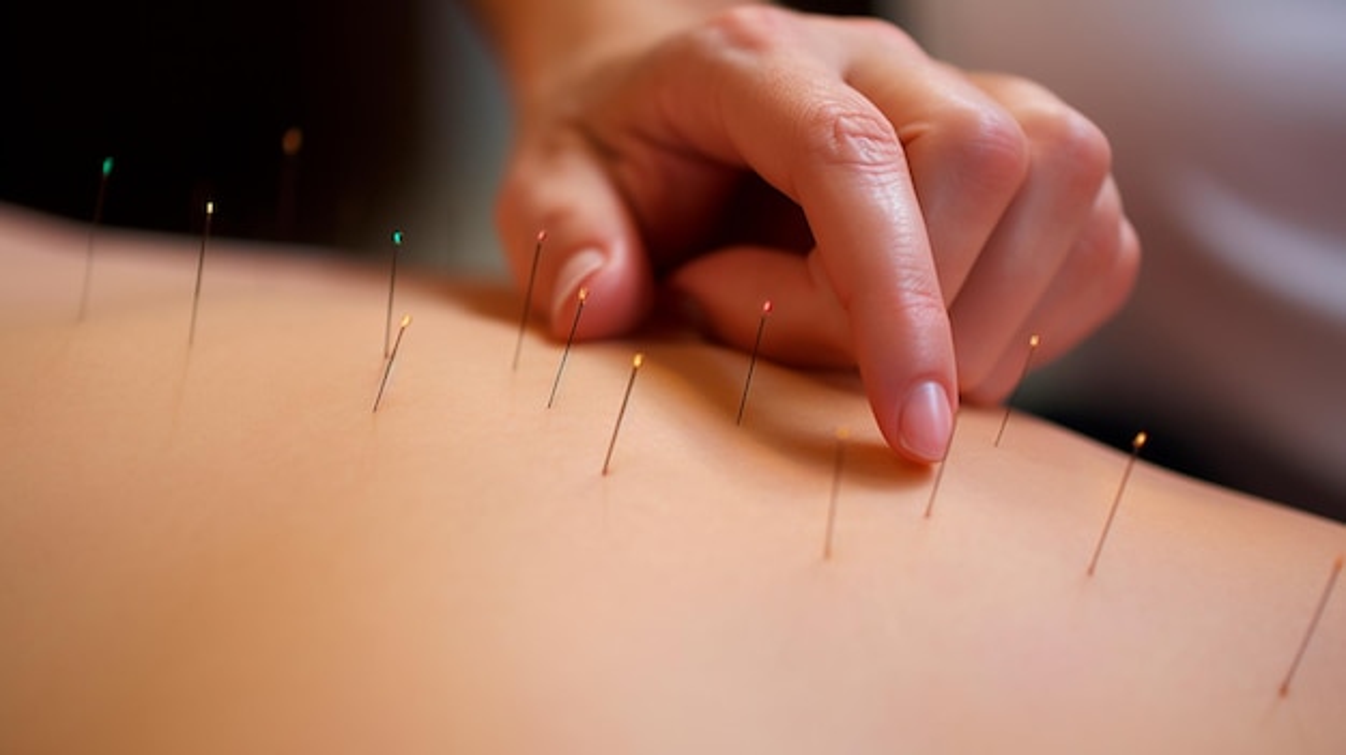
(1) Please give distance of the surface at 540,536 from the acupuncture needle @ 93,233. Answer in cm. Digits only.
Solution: 15.7
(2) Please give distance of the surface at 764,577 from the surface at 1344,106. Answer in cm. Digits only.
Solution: 19.0
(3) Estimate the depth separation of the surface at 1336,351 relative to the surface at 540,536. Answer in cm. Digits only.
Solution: 11.2
